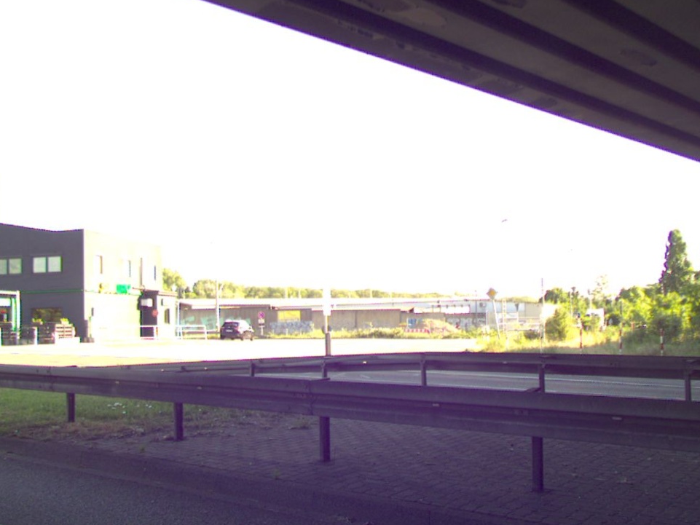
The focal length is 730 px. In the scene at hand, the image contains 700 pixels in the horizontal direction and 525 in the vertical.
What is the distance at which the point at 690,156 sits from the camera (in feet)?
55.8

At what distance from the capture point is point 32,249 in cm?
4808

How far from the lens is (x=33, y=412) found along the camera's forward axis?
1015 cm

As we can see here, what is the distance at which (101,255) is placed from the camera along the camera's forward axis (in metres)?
49.1

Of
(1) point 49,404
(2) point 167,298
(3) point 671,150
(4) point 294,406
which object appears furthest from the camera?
(2) point 167,298

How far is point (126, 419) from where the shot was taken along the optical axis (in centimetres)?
925

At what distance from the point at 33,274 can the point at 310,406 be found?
4685 cm

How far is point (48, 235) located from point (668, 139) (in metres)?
42.0

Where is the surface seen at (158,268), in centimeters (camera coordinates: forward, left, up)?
(5642, 1511, -48)

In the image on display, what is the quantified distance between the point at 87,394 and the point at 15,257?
147ft

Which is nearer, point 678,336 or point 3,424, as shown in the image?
point 3,424

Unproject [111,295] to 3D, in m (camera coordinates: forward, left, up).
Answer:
(49.72, 16.71, -2.27)

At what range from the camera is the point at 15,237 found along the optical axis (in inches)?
1905

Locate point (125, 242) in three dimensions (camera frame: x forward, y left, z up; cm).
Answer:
(5206, 1634, 139)

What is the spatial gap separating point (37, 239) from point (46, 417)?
4275cm

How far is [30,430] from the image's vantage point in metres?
8.40

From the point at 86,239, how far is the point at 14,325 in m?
7.20

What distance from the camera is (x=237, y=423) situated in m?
8.81

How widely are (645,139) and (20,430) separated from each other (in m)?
12.8

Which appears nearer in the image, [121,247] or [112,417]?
[112,417]

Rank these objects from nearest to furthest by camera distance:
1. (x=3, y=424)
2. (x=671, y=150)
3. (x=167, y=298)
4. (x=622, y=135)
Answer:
(x=3, y=424) < (x=622, y=135) < (x=671, y=150) < (x=167, y=298)

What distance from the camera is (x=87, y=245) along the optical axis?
4732 cm

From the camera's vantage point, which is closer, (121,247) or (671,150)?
(671,150)
